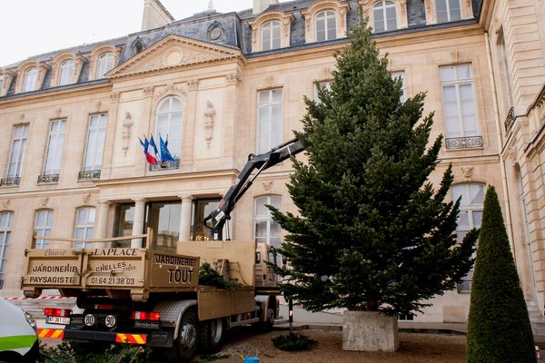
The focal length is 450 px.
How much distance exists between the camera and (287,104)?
1667cm

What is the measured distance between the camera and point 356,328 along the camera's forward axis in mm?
8172

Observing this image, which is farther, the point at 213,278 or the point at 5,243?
the point at 5,243

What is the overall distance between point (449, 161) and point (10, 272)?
1751 cm

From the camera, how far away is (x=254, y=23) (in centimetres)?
1789

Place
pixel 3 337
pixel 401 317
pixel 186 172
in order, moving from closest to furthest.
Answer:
pixel 3 337
pixel 401 317
pixel 186 172

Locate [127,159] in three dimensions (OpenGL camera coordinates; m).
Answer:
(-5.61, 0.86, -17.53)

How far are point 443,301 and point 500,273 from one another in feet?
30.1

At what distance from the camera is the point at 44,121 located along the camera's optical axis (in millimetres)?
20328

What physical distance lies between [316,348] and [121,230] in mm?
11595

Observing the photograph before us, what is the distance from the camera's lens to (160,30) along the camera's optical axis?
1895 centimetres

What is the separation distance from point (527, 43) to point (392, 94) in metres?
5.11

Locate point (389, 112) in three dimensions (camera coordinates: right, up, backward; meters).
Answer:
(2.31, 1.36, -8.95)

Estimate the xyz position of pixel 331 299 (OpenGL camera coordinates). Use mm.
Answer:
(1063, -2150, -8211)

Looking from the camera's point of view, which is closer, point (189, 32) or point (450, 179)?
point (450, 179)

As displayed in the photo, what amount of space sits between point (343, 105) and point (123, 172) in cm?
1129

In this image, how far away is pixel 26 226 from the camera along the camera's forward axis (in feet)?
62.6

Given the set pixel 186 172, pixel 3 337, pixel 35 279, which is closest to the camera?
pixel 3 337

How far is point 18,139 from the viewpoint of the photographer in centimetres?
2091

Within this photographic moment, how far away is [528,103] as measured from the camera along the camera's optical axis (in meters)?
11.2

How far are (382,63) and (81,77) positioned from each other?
1549 cm

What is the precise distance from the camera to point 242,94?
17328mm
